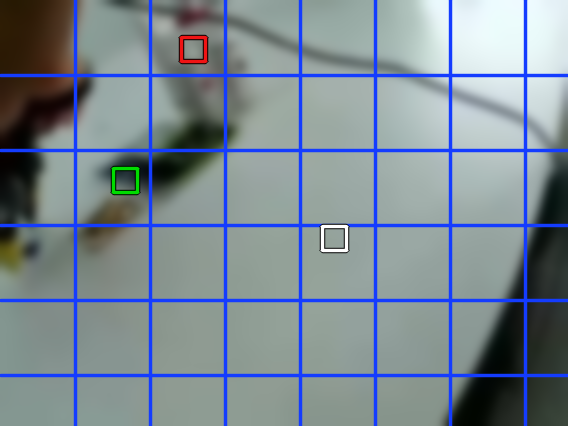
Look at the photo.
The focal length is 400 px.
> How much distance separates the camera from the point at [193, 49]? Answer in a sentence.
I'd say 40.7 cm.
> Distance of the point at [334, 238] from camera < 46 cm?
Yes.
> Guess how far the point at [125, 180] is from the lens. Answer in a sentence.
It's about 40.4 cm away.
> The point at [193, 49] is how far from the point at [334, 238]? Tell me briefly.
Approximately 27.4 cm.
